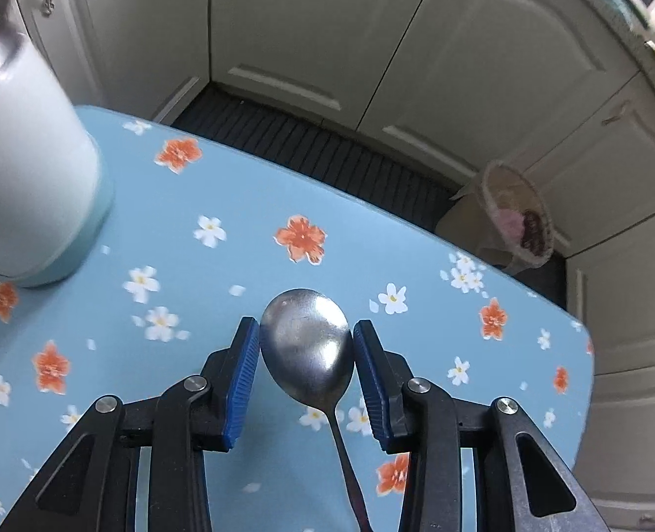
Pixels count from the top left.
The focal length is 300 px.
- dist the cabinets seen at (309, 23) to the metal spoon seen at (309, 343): 68.3 cm.
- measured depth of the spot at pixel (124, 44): 33.3 cm.
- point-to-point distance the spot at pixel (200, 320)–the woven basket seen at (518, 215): 81.4 cm.
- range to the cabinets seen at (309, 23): 50.8 cm.
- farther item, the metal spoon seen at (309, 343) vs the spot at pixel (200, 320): The spot at pixel (200, 320).
